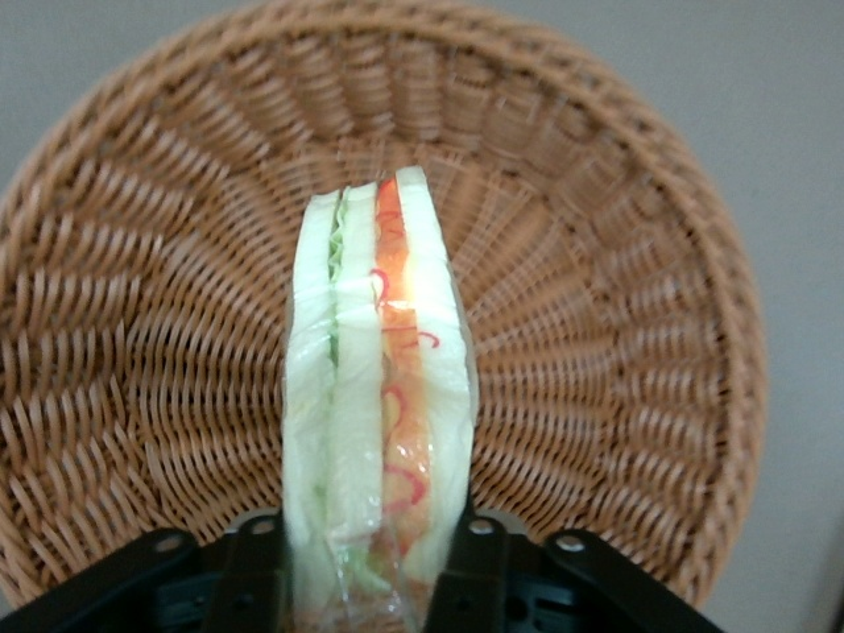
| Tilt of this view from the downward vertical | 5 degrees |
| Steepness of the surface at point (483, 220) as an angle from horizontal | 0 degrees |
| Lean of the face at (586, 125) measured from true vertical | 22 degrees |
